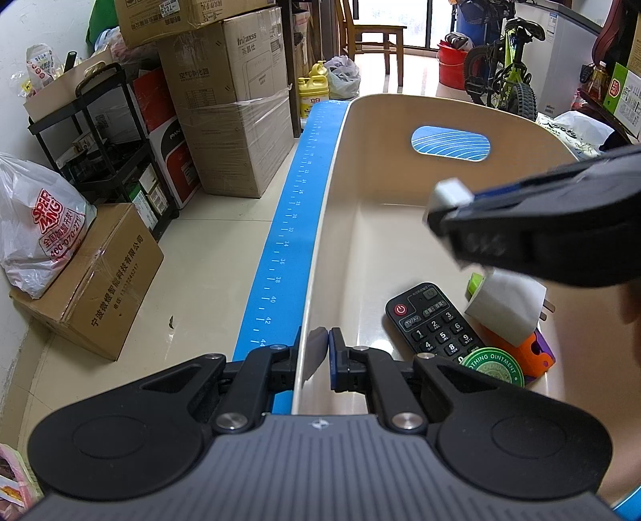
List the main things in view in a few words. Beige bin, remote, white charger, round green tin, cardboard boxes, plastic bags, bicycle, wooden chair, red bucket
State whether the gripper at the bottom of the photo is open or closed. The gripper is slightly open.
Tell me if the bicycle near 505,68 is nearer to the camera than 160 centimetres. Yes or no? Yes
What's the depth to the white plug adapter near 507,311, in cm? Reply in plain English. The distance between the lens and the white plug adapter near 507,311 is 16.7 centimetres.
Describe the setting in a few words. Cluttered room with a tiled floor
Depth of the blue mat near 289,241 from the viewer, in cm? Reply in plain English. Along the camera's viewing axis, the blue mat near 289,241 is 28.9 centimetres out.
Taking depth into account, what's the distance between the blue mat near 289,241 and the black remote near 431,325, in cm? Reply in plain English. The segment joining the blue mat near 289,241 and the black remote near 431,325 has a length of 15.5 centimetres.
